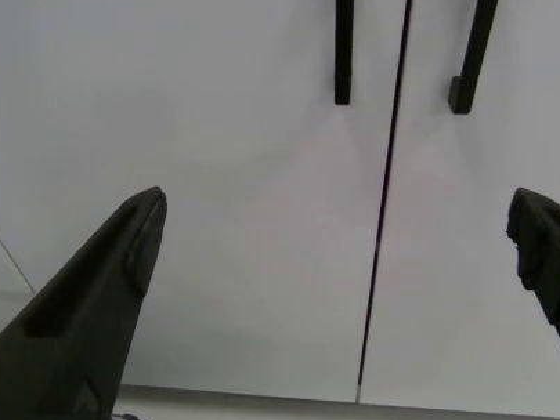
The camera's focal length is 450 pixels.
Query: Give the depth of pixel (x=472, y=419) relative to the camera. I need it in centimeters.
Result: 68.6 centimeters
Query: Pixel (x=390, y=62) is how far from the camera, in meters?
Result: 0.291 meters
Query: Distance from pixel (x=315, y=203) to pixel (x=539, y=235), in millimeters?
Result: 286 millimeters
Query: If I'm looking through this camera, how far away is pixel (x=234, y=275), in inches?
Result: 18.7 inches
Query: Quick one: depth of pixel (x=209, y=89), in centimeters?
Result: 32.5 centimeters
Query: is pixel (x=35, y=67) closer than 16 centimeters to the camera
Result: no
